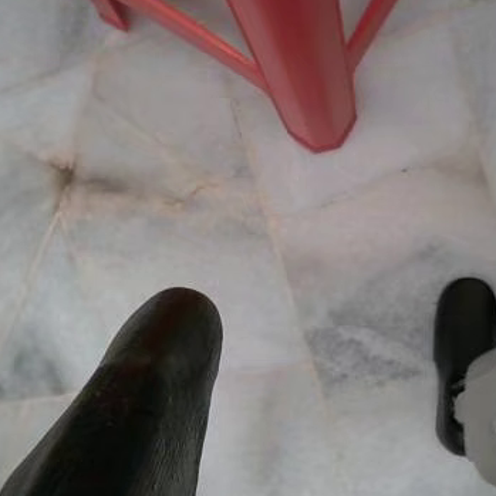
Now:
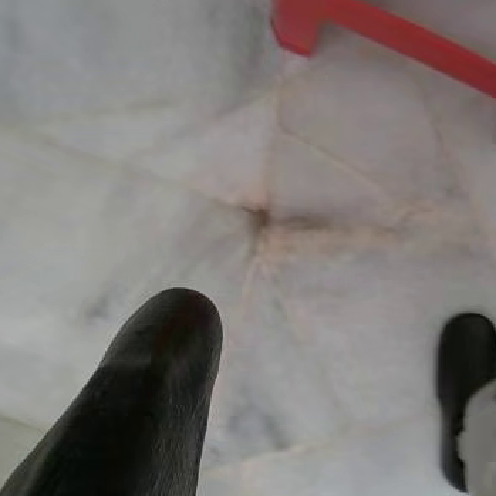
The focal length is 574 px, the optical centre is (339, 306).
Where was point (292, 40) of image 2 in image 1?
[110, 16]
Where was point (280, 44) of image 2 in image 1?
[102, 18]
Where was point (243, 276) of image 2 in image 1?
[44, 228]
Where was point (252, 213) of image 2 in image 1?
[59, 171]
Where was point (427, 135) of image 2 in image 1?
[224, 116]
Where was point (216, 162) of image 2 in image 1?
[33, 120]
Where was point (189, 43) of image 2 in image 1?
[23, 8]
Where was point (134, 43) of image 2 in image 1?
out of view
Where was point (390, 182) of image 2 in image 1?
[185, 156]
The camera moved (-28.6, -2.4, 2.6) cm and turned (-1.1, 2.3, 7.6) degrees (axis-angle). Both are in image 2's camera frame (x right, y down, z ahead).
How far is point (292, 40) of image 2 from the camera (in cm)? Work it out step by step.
In image 1: (110, 16)
Lens distortion: too large to triangulate
Estimated depth: about 60.4 cm
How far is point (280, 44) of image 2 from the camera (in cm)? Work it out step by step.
In image 1: (102, 18)
Lens distortion: too large to triangulate
Estimated depth: about 62.9 cm
